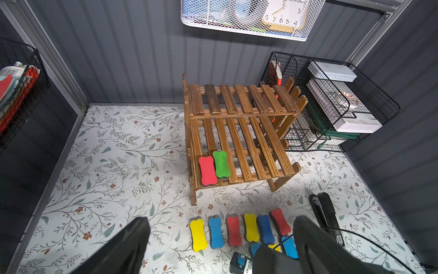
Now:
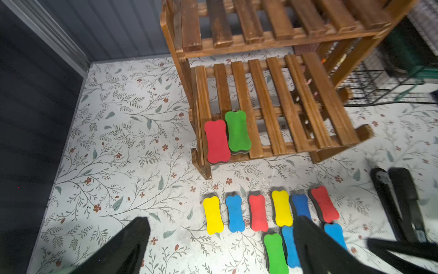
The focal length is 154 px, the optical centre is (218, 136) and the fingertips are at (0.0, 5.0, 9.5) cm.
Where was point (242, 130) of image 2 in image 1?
[224, 163]
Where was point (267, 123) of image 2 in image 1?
[239, 160]
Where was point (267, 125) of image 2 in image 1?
[239, 161]
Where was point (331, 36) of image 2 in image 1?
[272, 113]
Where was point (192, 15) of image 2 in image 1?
[197, 95]
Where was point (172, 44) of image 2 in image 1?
[187, 110]
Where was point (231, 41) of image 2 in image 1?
[220, 112]
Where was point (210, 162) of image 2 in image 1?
[203, 184]
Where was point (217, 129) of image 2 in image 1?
[207, 162]
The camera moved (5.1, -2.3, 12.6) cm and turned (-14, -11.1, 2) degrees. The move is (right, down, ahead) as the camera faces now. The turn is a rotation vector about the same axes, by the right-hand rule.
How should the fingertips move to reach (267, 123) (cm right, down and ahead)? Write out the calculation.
Same point in image 1: (239, 160)
Lens distortion: small
Without the rotation = (239, 160) rotated by (14, 11.1, -2) degrees = (271, 121)
Parallax in x = 271 - 267 = 4 px, too small to triangulate
Depth by eye ~ 28.4 cm
Right of the camera ~ 9.0 cm
Down from the camera ~ -2.2 cm
Offset = (right, down, depth) - fingertips = (9.0, -2.2, 28.4) - (0.0, 5.0, 9.5) = (9.0, -7.2, 18.9) cm
Between the fingers? no
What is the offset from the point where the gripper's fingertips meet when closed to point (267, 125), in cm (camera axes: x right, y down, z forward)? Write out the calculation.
Same point in image 1: (239, 161)
Lens distortion: small
Without the rotation = (239, 161) rotated by (14, 11.1, -2) degrees = (271, 122)
Parallax in x = 271 - 267 = 4 px, too small to triangulate
Depth by eye ~ 28.3 cm
Right of the camera ~ 8.9 cm
Down from the camera ~ -1.9 cm
Offset = (right, down, depth) - fingertips = (8.9, -1.9, 28.3) - (0.0, 5.0, 9.5) = (8.9, -6.9, 18.8) cm
Between the fingers? no
